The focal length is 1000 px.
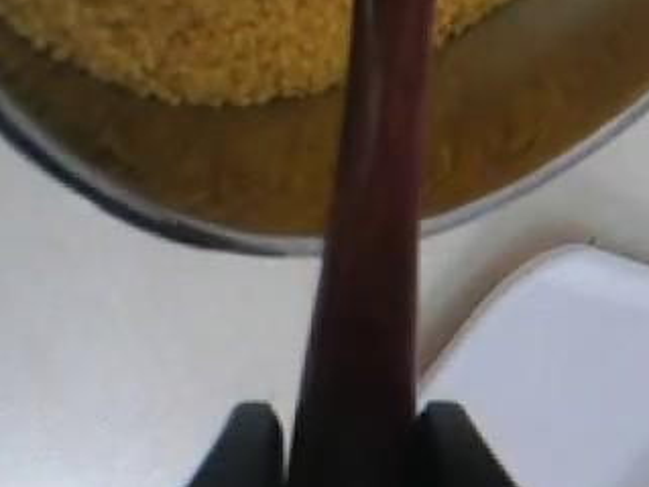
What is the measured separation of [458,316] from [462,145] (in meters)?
0.155

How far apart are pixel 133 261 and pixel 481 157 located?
0.278 feet

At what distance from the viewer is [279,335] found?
246 mm

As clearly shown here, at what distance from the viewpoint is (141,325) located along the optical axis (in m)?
0.213

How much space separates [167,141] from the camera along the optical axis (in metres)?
0.115

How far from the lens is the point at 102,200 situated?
9.4cm

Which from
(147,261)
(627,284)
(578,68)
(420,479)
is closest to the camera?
(420,479)

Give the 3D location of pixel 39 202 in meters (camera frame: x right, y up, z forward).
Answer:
(-0.050, 0.007, 0.177)

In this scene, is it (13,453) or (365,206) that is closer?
(365,206)

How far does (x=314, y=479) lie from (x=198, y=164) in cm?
3.8

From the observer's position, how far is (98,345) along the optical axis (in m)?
0.209

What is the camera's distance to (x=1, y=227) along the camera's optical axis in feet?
0.575

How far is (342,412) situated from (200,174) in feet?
0.104

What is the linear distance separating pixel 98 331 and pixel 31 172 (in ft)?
0.151

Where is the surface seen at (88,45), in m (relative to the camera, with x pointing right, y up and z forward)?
(-0.025, 0.021, 0.108)

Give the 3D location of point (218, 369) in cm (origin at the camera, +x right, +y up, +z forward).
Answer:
(-2.5, -3.0, 24.0)

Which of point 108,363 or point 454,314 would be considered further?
point 454,314

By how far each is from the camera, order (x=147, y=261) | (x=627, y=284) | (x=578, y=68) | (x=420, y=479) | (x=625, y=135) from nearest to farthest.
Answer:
(x=420, y=479)
(x=578, y=68)
(x=147, y=261)
(x=625, y=135)
(x=627, y=284)

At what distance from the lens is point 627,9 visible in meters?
0.150

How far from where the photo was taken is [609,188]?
0.301 meters

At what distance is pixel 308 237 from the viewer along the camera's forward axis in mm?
118

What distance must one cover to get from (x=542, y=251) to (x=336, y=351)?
20.3 cm

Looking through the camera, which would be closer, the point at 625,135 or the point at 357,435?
the point at 357,435
